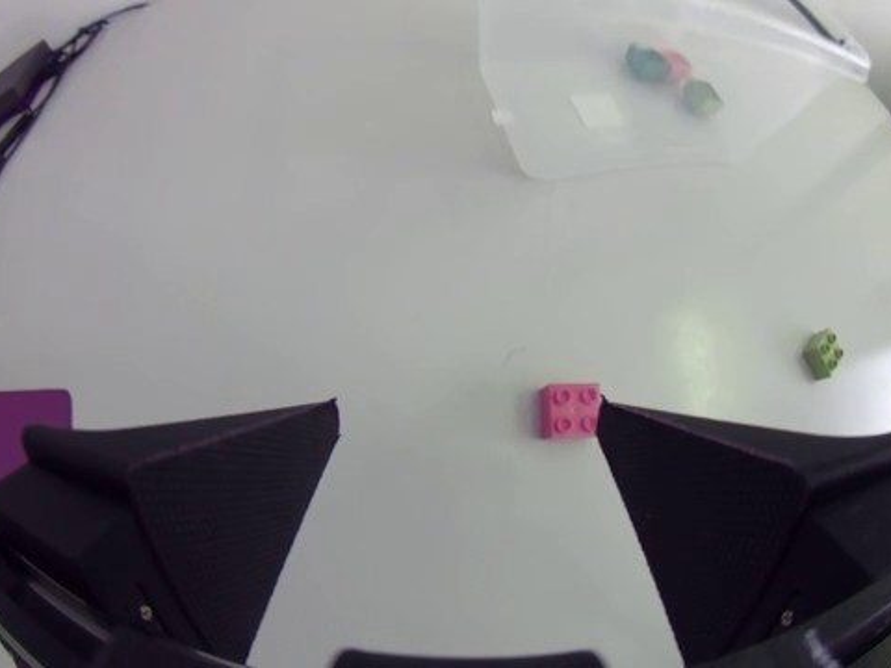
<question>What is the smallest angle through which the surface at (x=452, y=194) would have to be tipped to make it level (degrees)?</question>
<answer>0°</answer>
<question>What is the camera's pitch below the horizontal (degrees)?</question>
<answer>76°</answer>
